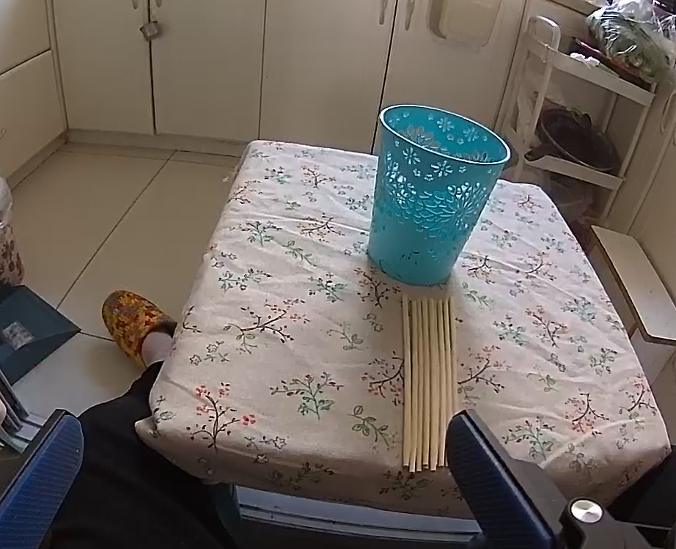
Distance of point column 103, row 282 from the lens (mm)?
977mm

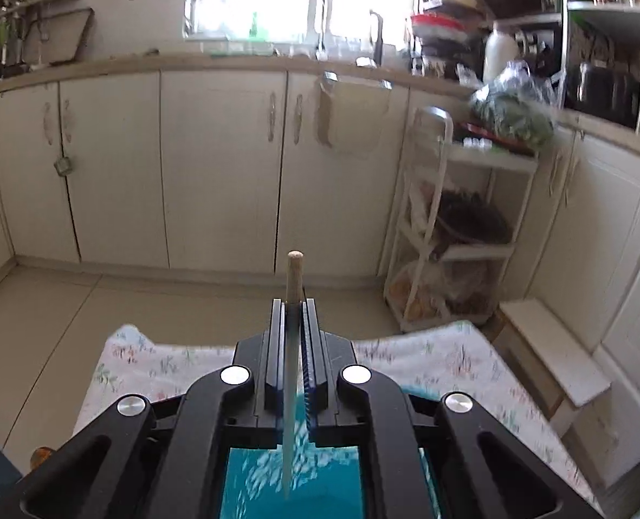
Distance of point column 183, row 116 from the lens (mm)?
829mm

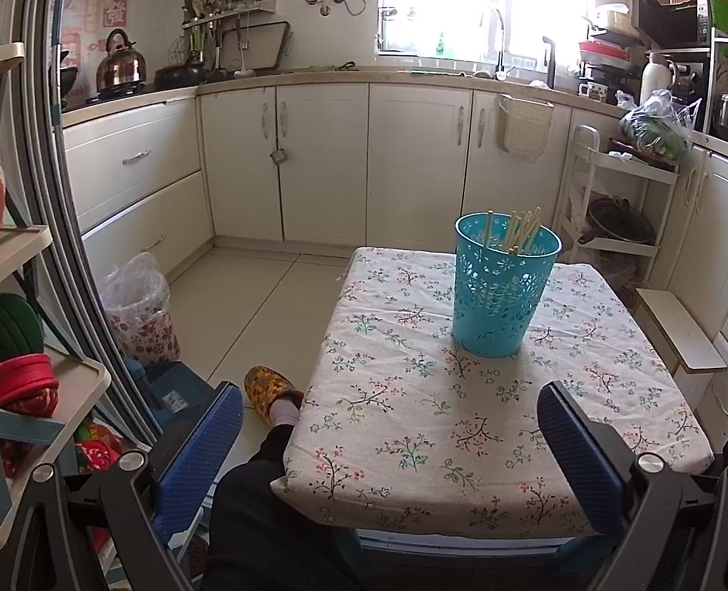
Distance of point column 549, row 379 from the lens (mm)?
416mm

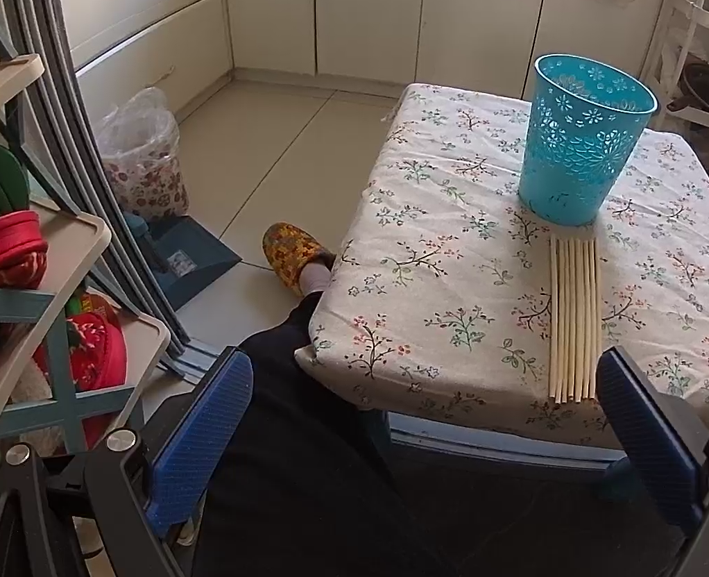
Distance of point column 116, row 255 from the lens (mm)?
587mm

